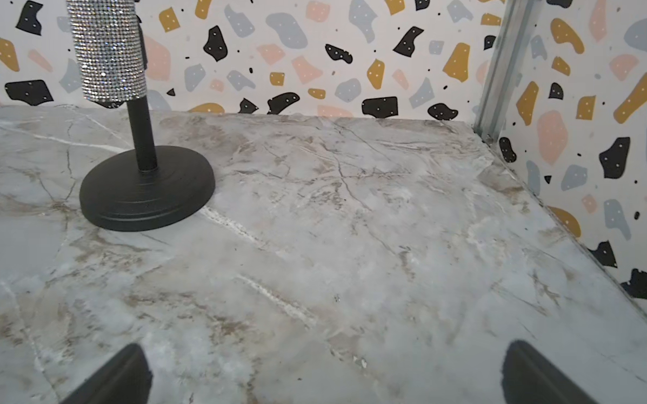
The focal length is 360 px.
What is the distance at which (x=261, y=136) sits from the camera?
1.463ft

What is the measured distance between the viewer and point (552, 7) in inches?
17.06

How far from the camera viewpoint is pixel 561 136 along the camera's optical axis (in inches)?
17.07

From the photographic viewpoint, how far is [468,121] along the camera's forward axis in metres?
0.570

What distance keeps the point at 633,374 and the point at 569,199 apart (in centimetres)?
23.1

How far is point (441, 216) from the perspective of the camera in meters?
0.350

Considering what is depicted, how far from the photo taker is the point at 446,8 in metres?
0.471

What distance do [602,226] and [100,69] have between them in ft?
1.559

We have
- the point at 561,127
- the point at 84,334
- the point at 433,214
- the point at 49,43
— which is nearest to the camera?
the point at 84,334

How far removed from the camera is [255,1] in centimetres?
45.2

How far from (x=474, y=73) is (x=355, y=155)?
24.8cm

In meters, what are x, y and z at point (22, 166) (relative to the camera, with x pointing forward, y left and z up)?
(0.362, 0.298, 0.035)

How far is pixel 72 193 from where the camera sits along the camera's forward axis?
33.7 centimetres

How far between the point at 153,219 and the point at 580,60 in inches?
18.64

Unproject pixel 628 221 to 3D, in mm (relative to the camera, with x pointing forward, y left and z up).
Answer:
(356, -297, -15)

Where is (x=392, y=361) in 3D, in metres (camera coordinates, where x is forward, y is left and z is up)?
(0.236, -0.043, -0.089)

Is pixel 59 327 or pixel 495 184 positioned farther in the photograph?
pixel 495 184

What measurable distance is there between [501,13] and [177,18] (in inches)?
17.46

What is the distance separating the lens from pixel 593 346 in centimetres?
25.4

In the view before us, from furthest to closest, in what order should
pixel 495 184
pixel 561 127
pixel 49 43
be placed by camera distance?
1. pixel 49 43
2. pixel 561 127
3. pixel 495 184

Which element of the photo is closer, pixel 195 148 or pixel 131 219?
pixel 131 219

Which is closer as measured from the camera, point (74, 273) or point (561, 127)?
point (74, 273)
